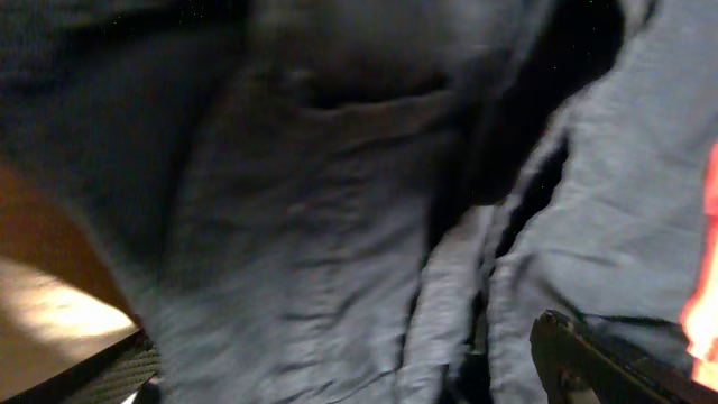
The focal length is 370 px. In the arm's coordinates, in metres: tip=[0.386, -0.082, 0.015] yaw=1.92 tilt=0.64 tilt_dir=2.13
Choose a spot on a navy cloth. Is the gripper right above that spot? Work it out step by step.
Navy cloth: pixel (336, 202)
Going straight down, the gripper lands at: (323, 299)
Offset right in the picture ≈ 0.006 m
Offset up in the picture ≈ 0.030 m
Picture right, in the arm's axes = (cos(yaw), sin(yaw)) = (cos(1.92), sin(1.92)) = (-0.342, 0.940)
Picture up, in the arm's axes = (-sin(yaw), cos(yaw)) = (-0.940, -0.342)
Move = offset right * picture right + offset up * picture up = 0.006 * (-0.342, 0.940) + 0.030 * (-0.940, -0.342) = (-0.030, -0.005) m
Goal = tip + move = (0.386, -0.082) + (-0.030, -0.005) = (0.356, -0.087) m
Distance to move = sqrt((-0.030)^2 + (-0.005)^2) = 0.030 m
Lined up (within 0.02 m)? 0.030 >= 0.02, so no
